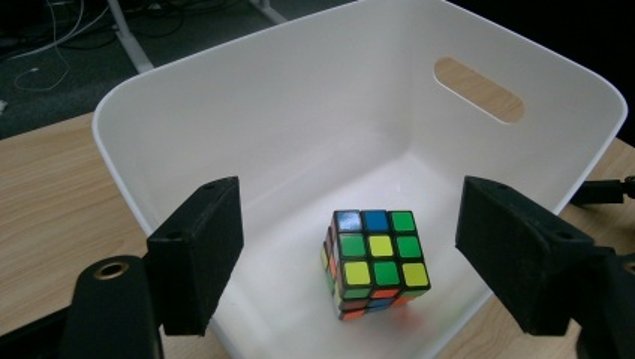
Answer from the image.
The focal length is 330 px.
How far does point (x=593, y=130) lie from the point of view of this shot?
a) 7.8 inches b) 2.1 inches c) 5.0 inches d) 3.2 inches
a)
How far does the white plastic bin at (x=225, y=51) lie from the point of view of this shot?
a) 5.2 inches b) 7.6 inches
b)
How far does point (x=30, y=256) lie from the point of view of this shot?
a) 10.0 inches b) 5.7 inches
a)
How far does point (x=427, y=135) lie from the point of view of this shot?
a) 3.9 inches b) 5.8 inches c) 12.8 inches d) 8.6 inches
c)
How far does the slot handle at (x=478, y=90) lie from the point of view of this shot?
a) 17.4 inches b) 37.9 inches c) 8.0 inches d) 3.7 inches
a)
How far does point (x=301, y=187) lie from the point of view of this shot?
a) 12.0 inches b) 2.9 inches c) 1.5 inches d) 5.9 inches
a)
